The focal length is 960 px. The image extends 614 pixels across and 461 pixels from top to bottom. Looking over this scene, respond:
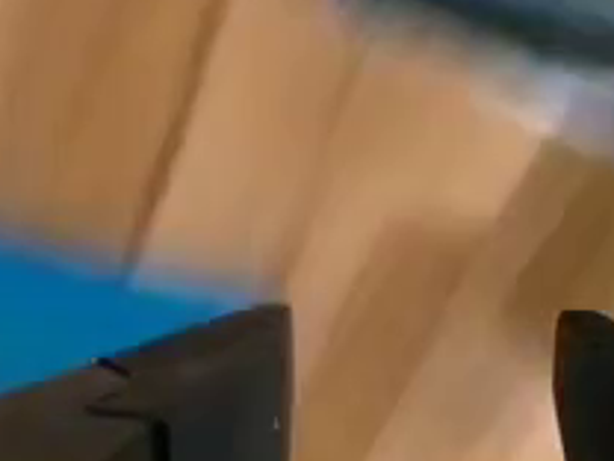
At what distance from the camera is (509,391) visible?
29.7cm

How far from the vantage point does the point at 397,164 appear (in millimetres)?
233

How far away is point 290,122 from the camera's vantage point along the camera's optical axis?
0.717ft

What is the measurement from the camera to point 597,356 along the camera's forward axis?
0.090 m

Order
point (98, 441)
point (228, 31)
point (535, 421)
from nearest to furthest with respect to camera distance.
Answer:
point (98, 441)
point (228, 31)
point (535, 421)

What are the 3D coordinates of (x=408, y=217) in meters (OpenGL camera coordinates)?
(0.026, 0.004, -0.245)

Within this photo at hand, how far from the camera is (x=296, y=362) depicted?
0.264m

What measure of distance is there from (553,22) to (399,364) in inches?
4.24

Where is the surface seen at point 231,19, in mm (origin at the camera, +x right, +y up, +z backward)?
(-16, 44, -199)

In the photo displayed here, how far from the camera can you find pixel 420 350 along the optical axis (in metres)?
0.275

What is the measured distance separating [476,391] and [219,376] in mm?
221

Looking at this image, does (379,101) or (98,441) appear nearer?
(98,441)

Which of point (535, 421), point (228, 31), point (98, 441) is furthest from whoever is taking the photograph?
point (535, 421)

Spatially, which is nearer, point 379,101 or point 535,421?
point 379,101

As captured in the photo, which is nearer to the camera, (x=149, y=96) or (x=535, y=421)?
(x=149, y=96)

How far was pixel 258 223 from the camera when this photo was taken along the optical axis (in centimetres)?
23.3

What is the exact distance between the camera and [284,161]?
225 millimetres

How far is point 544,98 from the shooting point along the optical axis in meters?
0.234

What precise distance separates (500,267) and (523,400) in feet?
0.193

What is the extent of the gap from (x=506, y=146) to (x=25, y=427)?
19.2cm

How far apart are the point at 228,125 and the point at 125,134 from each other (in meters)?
0.023

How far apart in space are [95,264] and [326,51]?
2.90 inches

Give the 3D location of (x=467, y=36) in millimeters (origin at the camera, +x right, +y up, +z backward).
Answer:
(37, 45, -217)
